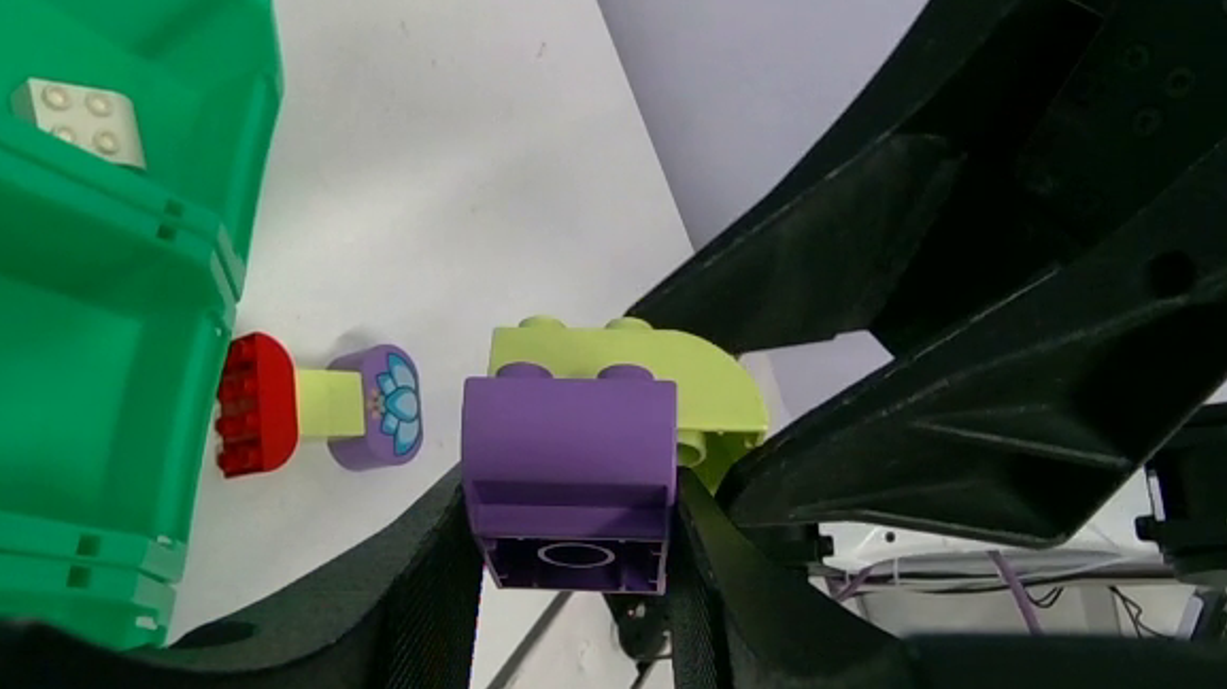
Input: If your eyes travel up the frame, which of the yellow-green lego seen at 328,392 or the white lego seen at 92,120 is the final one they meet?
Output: the white lego
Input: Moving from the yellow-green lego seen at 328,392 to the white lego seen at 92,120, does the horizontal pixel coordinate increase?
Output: no
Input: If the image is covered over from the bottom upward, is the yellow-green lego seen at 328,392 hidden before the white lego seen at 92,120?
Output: yes
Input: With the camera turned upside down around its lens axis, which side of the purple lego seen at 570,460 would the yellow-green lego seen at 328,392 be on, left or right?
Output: right
